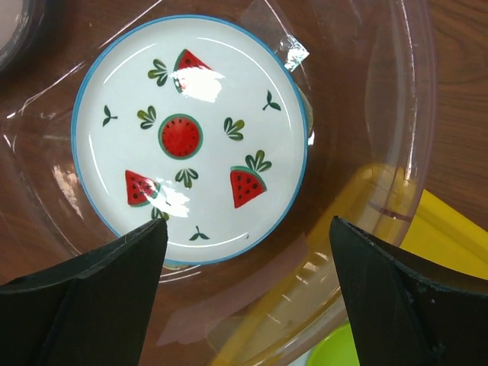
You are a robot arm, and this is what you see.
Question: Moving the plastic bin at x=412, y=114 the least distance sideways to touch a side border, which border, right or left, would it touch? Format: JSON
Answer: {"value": "right"}

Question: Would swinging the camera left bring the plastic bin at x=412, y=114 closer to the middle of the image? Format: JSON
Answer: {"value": "no"}

